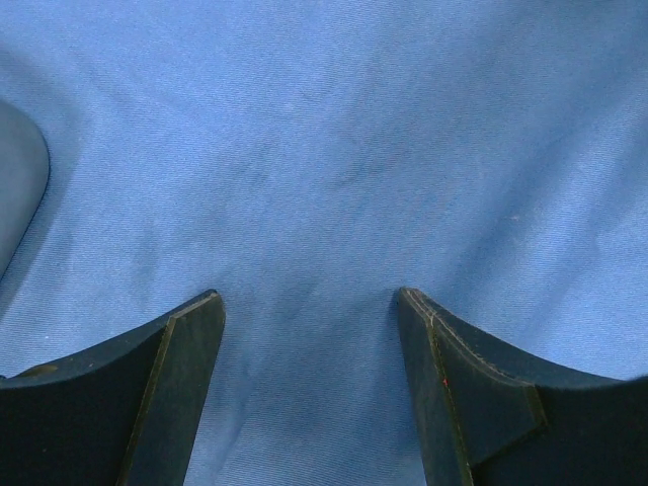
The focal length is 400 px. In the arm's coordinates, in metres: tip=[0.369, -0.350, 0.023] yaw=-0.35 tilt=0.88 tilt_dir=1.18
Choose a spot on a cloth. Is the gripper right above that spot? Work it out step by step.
Cloth: pixel (309, 157)
Spot straight below the gripper: (308, 297)
Gap right in the picture ≈ 0.000 m
Gap up in the picture ≈ 0.052 m
Picture right, in the arm's axes = (cos(yaw), sin(yaw)) = (cos(-0.35), sin(-0.35)) = (0.939, -0.343)
Picture up, in the arm's axes = (-sin(yaw), cos(yaw)) = (0.343, 0.939)
Move = gap right × picture right + gap up × picture up = 0.000 × (0.939, -0.343) + 0.052 × (0.343, 0.939) = (0.018, 0.049) m
Target = tip + move = (0.369, -0.350) + (0.018, 0.049) = (0.387, -0.301) m
Length of the move = √(0.018² + 0.049²) = 0.052 m
Lined up (within 0.02 m)? 0.052 ≥ 0.02, so no
